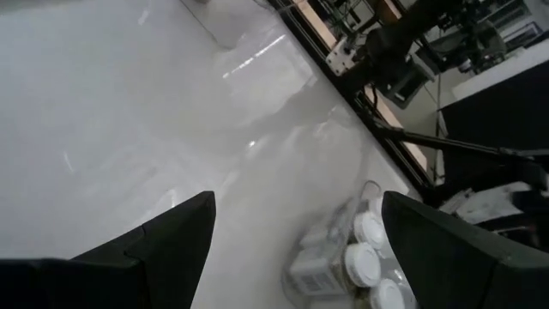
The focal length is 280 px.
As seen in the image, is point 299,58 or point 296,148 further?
point 299,58

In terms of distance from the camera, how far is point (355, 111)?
2.167 ft

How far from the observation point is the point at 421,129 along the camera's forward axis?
11.144ft

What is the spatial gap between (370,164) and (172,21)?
1.527ft

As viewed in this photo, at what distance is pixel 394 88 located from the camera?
1.962 meters

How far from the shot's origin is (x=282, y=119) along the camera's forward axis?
0.480m

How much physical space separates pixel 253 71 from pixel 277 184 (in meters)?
0.204

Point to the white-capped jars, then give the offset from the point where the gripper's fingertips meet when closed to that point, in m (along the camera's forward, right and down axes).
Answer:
(364,257), offset (0.187, 0.085, 0.088)

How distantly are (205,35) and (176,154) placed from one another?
220 mm

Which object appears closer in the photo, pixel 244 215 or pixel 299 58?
pixel 244 215

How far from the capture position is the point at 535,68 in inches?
130.03

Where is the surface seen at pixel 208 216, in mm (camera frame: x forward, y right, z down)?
(97, -24, 21)

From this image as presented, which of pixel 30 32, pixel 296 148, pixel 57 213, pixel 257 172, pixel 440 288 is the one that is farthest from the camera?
pixel 296 148

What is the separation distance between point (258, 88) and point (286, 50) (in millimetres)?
155

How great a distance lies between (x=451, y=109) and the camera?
13.129 feet

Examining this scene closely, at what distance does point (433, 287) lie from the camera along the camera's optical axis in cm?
7.7

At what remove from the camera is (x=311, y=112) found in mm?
546

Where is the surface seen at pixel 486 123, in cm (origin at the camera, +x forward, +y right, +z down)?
(338.4, 258.9, -41.6)
